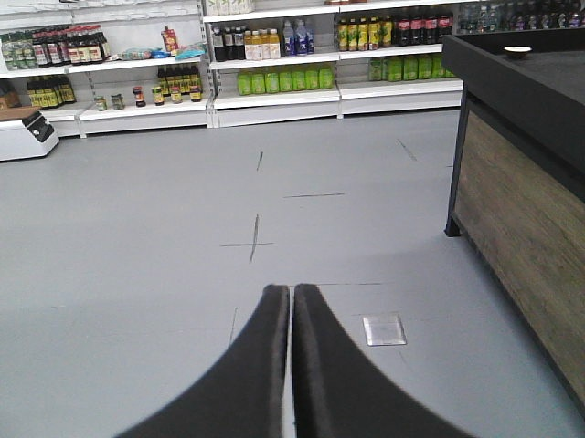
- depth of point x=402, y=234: 1.863m
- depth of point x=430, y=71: 3.378m
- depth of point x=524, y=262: 1.224m
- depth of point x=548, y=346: 1.116m
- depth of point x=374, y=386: 0.073m
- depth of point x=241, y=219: 2.071m
